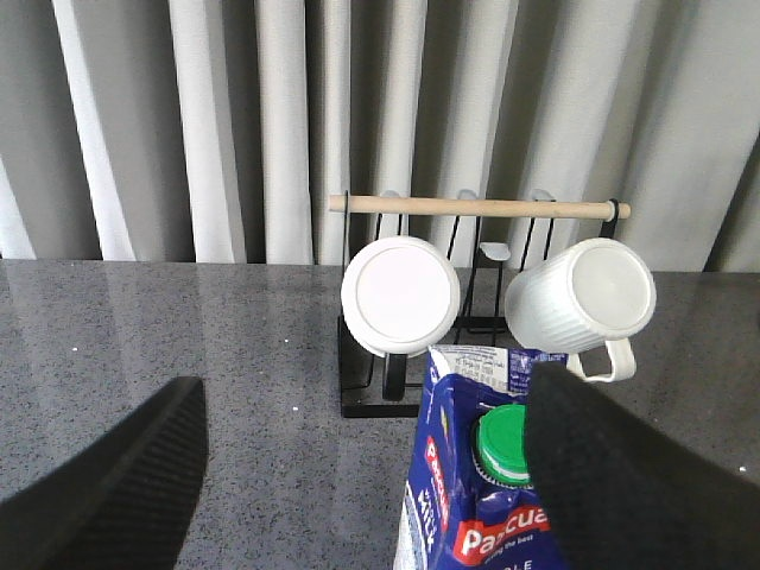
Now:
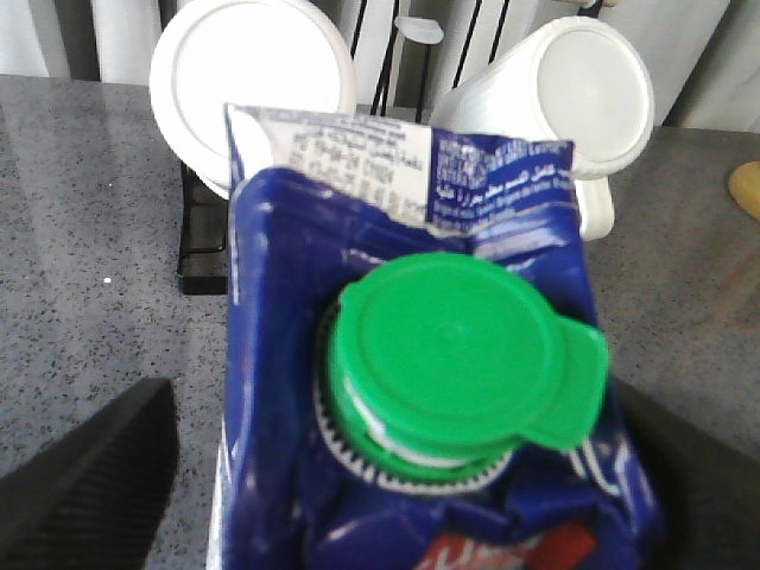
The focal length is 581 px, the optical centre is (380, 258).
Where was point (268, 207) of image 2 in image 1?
[452, 388]
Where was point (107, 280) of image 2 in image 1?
[295, 409]
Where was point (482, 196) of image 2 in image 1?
[530, 377]
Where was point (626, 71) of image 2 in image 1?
[632, 270]
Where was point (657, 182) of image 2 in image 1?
[697, 321]
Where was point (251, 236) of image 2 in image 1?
[447, 399]
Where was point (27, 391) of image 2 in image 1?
[260, 482]
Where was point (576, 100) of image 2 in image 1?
[600, 291]
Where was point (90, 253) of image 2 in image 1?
[282, 390]
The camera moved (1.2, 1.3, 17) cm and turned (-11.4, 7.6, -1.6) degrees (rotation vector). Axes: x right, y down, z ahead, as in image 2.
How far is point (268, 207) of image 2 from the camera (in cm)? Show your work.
Match in image 1: (452, 388)
Lens distortion: small
Corrected for the turn = (452, 388) rotated by (11.4, -7.6, 1.6) degrees = (372, 270)
Parallax in x = 372 - 268 = 104 px
Pixels from centre = 372 - 380 = -8 px
Depth = (focal length * move right - pixels from centre * move ahead) / parallax = (581 * 1.2 - (-8) * 17) / 104 = (697.2 - (-136)) / 104 = 833.2 / 104 = 8.0 cm
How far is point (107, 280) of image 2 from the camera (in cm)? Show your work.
Match in image 1: (295, 409)
Lens distortion: small
Corrected for the turn = (295, 409) rotated by (11.4, -7.6, 1.6) degrees = (215, 289)
Parallax in x = 215 - 107 = 108 px
Pixels from centre = 215 - 380 = -165 px
Depth = (focal length * move right - pixels from centre * move ahead) / parallax = (581 * 1.2 - (-165) * 17) / 108 = (697.2 - (-2805)) / 108 = 3502.2 / 108 = 32.4 cm
